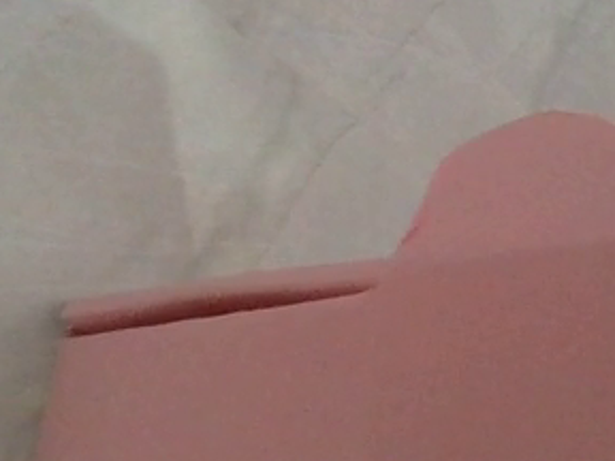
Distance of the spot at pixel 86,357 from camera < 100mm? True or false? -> False
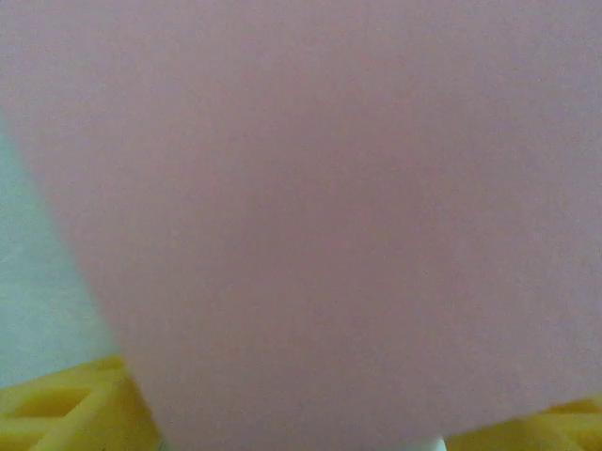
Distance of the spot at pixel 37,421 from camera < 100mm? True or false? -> True
